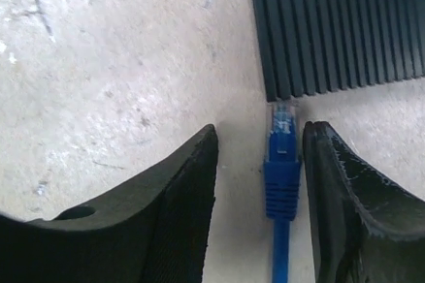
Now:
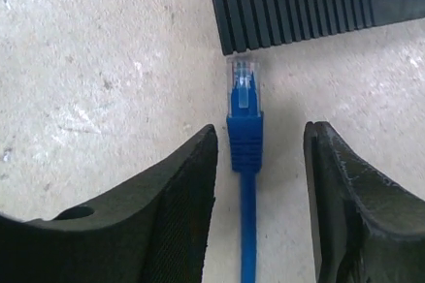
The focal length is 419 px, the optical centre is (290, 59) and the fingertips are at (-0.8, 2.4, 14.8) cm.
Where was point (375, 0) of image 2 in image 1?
out of view
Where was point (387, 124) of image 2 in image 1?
out of view
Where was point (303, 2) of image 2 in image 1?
[351, 48]
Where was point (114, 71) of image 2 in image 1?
[152, 108]
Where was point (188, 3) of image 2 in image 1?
[230, 42]
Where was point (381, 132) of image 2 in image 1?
[423, 182]
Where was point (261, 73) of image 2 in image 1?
[301, 117]
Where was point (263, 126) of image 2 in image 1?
[300, 173]
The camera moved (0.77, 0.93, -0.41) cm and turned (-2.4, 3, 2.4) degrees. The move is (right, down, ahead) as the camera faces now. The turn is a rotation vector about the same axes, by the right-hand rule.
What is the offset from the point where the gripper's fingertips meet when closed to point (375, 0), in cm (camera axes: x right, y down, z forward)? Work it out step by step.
Same point in image 1: out of view, so can't triangulate
Estimated depth ≈ 13.5 cm
Right of the camera = (x − centre x) × depth / focal length = (375 − 290) × 13.5 / 419 = 2.7 cm
Down from the camera = (y − centre y) × depth / focal length = (0 − 59) × 13.5 / 419 = -1.9 cm
Offset = (right, down, depth) − fingertips = (2.7, -1.9, 13.5) − (-0.8, 2.4, 14.8) = (3.5, -4.3, -1.3) cm
Between the fingers? no
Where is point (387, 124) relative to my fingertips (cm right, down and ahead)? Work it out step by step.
Same point in image 1: out of view, so can't triangulate
Estimated depth ≈ 17.0 cm
Right of the camera = (x − centre x) × depth / focal length = (387 − 290) × 17.0 / 419 = 3.9 cm
Down from the camera = (y − centre y) × depth / focal length = (124 − 59) × 17.0 / 419 = 2.6 cm
Offset = (right, down, depth) − fingertips = (3.9, 2.6, 17.0) − (-0.8, 2.4, 14.8) = (4.7, 0.2, 2.2) cm
Between the fingers? maybe
